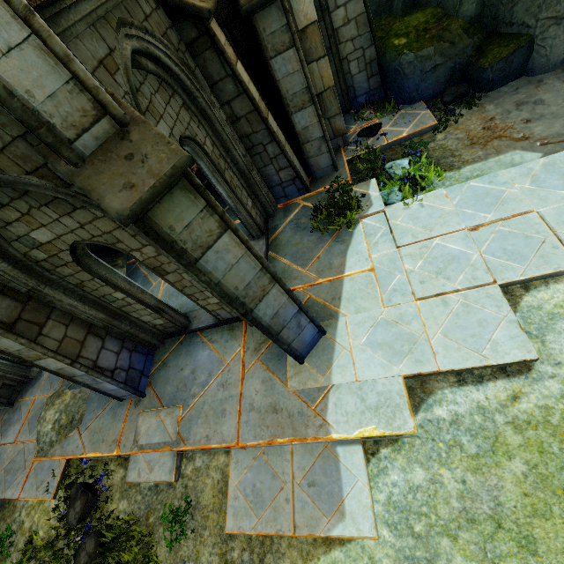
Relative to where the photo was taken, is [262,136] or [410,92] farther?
[410,92]

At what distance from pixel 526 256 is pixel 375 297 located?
229 cm

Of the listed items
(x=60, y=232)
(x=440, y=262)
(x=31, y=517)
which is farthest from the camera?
(x=31, y=517)

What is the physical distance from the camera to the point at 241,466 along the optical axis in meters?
4.52

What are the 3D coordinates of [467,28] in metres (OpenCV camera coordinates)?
(4.30, -5.87, 6.54)

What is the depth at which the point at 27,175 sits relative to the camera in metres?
2.79

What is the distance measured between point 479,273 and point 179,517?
244 inches

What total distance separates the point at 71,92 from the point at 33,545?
7544 mm

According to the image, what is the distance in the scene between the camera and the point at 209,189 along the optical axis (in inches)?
356

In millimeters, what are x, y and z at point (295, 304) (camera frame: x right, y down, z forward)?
(205, 338, 4242)

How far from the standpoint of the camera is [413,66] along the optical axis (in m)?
6.94

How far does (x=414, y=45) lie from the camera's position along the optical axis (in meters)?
6.78

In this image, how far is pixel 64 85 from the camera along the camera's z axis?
2115 millimetres

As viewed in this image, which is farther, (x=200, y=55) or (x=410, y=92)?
(x=410, y=92)

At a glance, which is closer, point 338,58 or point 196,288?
point 196,288

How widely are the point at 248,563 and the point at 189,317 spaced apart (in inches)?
170

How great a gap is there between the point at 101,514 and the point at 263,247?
6.00 meters

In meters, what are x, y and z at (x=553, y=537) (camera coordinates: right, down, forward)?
(2.82, 2.65, 2.93)

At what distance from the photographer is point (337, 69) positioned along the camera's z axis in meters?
7.59

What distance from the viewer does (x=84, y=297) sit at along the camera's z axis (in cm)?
505

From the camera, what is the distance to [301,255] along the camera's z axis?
620 cm

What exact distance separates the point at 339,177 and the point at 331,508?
6456 mm

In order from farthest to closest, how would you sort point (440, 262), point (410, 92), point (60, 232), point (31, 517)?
point (410, 92)
point (31, 517)
point (440, 262)
point (60, 232)
